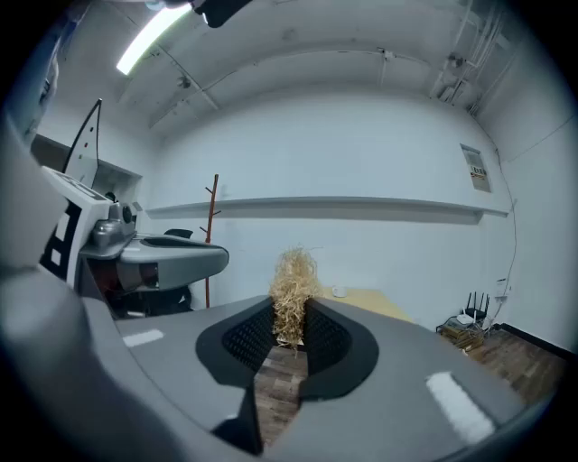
* **camera depth of the straw-coloured scrubber:** 7.9 cm.
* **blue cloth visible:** No.
* **camera range to the spot at <286, 151>:** 115.4 cm.
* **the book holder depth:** Not in frame.
